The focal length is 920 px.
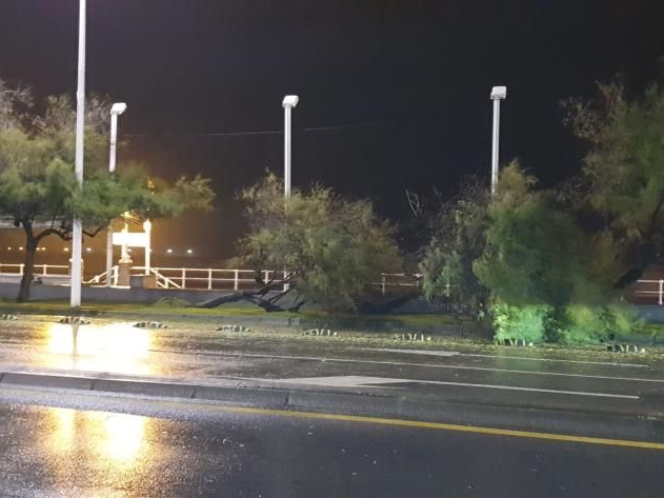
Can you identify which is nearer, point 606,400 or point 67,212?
point 606,400

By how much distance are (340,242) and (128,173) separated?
29.8ft

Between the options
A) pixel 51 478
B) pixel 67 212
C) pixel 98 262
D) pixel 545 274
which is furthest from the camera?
pixel 98 262

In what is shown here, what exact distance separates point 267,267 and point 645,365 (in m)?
12.2

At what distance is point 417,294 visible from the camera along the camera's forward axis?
24.7m

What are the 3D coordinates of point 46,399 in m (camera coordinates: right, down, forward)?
(-3.12, 1.65, 10.41)

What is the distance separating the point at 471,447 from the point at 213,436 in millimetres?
2320

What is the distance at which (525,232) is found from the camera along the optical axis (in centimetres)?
1959

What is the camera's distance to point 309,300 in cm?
2385

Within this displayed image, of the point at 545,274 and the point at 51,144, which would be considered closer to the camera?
the point at 545,274

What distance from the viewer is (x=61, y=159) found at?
28.2m

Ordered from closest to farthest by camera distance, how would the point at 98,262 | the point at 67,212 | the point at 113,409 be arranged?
1. the point at 113,409
2. the point at 67,212
3. the point at 98,262

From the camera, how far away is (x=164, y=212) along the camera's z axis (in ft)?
95.5

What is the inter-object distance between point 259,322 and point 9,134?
10178 mm

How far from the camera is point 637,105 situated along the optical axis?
21.0 m

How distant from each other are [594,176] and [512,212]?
348 cm

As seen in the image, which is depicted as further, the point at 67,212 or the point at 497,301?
the point at 67,212

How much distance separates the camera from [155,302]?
2829cm

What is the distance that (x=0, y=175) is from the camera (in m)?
28.0

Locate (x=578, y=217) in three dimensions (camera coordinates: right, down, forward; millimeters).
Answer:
(5828, -748, 21480)

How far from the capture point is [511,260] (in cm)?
1948

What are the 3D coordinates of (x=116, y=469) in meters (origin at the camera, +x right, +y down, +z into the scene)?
(-1.65, 1.69, 7.24)

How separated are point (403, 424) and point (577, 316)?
36.3 ft
